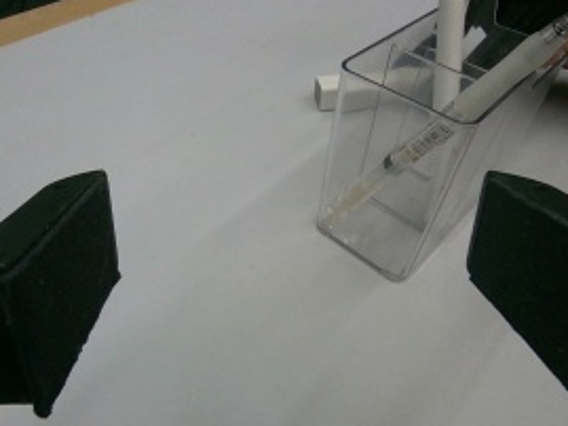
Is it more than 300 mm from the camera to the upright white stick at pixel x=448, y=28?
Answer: Nope.
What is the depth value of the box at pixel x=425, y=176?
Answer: The box at pixel x=425, y=176 has a depth from the camera of 194 mm.
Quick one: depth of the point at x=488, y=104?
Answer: The estimated depth of the point at x=488, y=104 from the camera is 196 mm.
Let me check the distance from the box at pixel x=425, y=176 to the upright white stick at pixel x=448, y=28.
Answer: The estimated distance from the upright white stick at pixel x=448, y=28 to the box at pixel x=425, y=176 is 89 mm.
